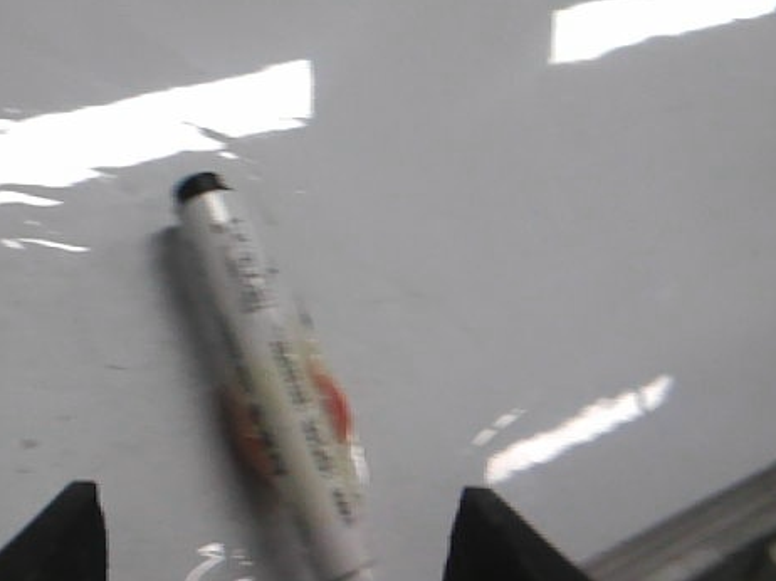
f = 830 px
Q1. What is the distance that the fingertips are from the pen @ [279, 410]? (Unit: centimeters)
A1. Approximately 8.8 cm

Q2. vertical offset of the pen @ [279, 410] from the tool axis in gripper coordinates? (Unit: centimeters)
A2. Down by 2.3 cm

